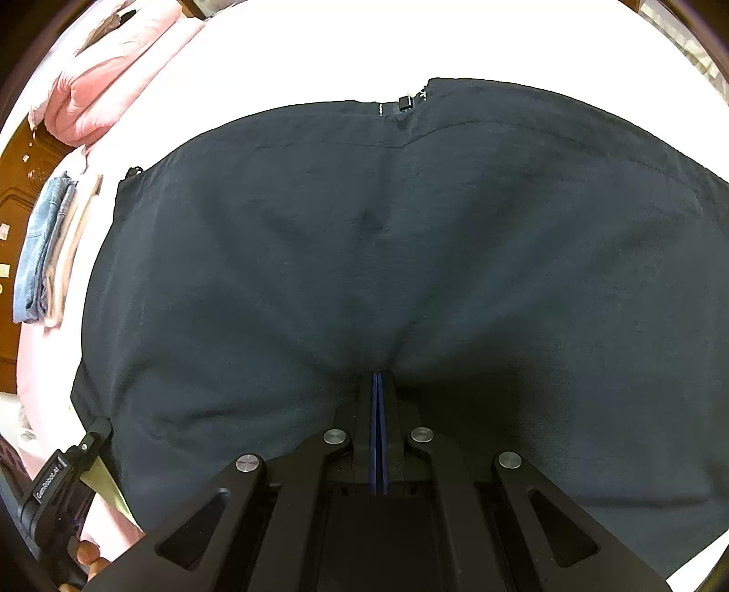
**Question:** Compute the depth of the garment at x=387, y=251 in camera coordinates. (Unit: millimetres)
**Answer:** Approximately 121 mm

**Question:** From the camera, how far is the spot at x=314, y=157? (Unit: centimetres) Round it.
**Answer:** Approximately 14 cm

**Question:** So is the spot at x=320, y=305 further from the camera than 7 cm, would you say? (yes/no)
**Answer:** Yes

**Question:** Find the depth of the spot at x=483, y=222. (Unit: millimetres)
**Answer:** Approximately 109 mm

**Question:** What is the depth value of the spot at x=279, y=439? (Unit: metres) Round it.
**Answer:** Approximately 0.12 m

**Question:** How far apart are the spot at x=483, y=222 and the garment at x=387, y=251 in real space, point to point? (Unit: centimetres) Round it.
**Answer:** Approximately 4 cm

